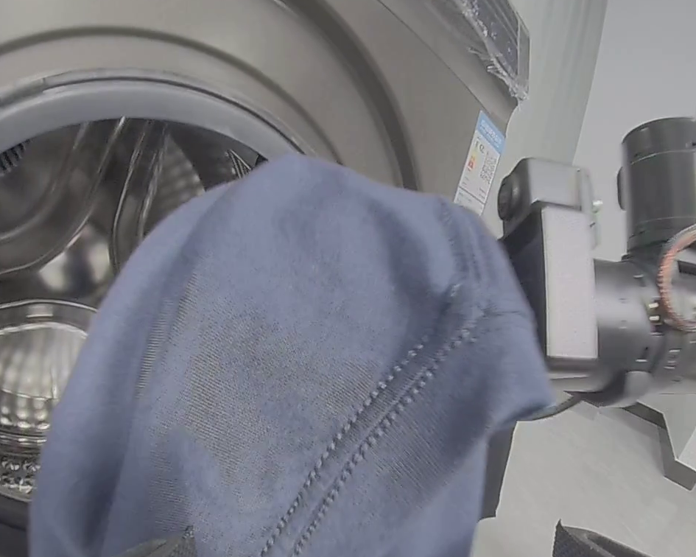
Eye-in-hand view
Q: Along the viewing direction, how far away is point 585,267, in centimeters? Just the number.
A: 10.0
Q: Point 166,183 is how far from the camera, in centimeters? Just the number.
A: 43.6
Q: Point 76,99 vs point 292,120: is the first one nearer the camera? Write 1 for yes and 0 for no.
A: 1
